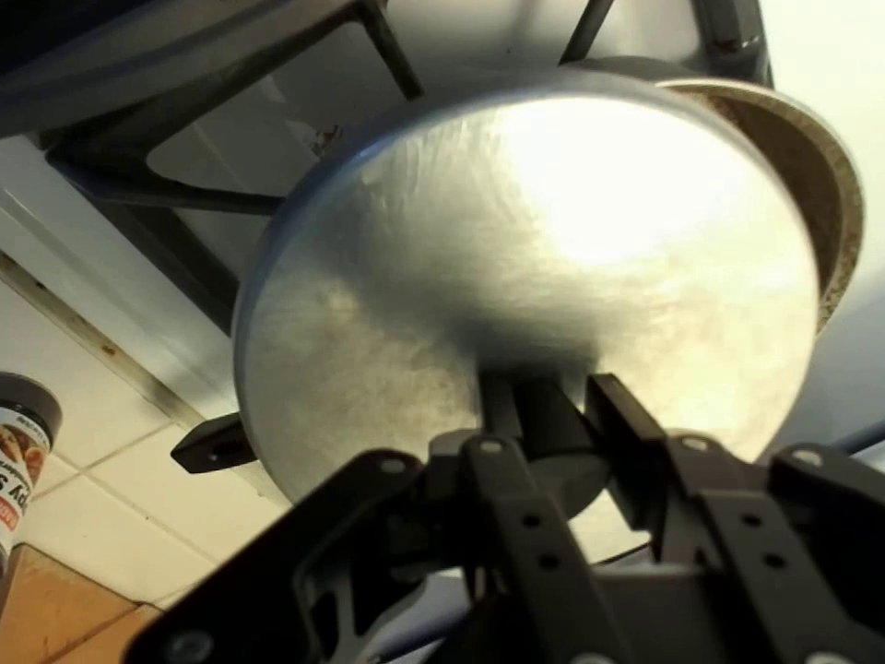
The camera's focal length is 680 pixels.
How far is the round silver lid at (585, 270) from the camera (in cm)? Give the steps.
True size ≈ 13.5 cm
Edge pixels: (239, 302), (811, 250)
Size in pixels = √((811 − 239)² + (302 − 250)²) = 574 px
Distance from the camera = focal length × true size / size in pixels = 680 × 13.5 / 574 = 16.0 cm
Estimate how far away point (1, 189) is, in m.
0.26
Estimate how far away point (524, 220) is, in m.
0.15
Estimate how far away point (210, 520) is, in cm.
38.3
